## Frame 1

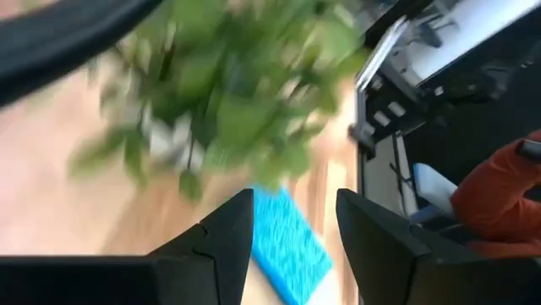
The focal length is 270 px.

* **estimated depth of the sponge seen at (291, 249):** 0.23m
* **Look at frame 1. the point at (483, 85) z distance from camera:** 0.56m
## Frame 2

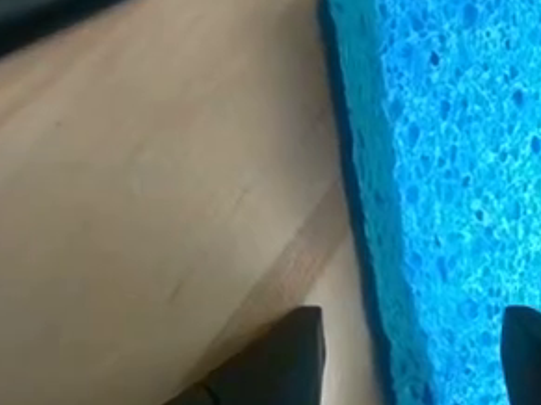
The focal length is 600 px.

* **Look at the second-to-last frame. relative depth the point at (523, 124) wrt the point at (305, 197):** 1.52m
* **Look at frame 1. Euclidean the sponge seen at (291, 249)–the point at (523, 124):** 2.31m
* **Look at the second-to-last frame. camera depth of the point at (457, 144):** 2.11m
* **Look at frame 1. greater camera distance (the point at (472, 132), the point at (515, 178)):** the point at (472, 132)
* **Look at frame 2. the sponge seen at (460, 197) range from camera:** 0.11m
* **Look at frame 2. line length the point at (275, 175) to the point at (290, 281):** 0.02m
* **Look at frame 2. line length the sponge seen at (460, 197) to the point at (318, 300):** 0.03m
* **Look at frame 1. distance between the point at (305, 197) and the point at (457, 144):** 2.30m
